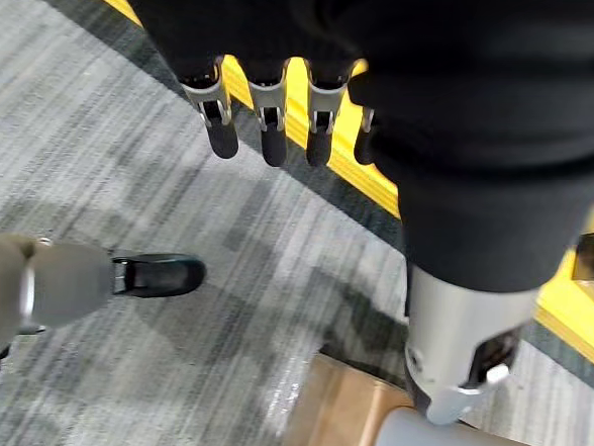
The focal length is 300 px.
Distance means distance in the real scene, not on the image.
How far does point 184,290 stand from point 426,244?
0.553 metres

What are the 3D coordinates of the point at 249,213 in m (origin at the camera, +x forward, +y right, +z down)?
(0.638, -0.098, -0.019)

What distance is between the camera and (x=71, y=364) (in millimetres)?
510

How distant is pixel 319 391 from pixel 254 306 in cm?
20.0

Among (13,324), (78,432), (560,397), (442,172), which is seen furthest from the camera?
(560,397)

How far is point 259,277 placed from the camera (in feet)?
2.021

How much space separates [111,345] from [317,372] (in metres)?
0.368

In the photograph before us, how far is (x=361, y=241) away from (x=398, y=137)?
2.109 ft

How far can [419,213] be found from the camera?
65 mm

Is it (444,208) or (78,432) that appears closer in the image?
(444,208)

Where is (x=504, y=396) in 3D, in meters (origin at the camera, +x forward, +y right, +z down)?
(0.711, 0.513, 0.429)

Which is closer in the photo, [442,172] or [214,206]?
[442,172]

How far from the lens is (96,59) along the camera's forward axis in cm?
63.5

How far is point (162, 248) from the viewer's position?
0.579 m

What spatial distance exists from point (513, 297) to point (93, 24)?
0.842 meters

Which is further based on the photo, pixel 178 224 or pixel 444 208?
pixel 178 224

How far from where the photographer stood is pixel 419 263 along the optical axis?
0.076 meters

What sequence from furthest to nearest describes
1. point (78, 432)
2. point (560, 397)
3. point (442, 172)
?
point (560, 397)
point (78, 432)
point (442, 172)

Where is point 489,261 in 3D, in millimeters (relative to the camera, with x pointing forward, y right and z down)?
(65, 43, 8)

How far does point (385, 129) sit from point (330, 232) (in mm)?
613

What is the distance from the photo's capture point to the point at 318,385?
0.564m

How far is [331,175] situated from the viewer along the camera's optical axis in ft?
2.274

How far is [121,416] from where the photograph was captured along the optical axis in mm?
509
